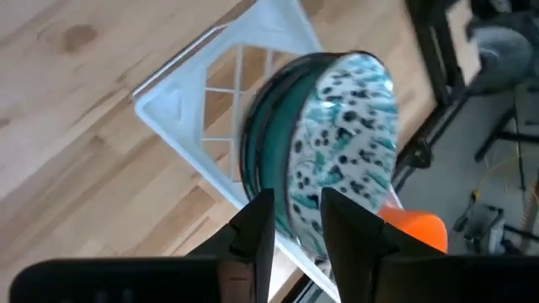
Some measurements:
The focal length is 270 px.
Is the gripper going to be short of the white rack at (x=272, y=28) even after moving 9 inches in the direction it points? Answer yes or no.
No.
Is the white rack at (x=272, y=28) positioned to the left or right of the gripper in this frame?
Left.
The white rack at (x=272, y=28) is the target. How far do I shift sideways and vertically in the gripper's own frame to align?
Left by 0.5 inches, up by 2.8 inches.
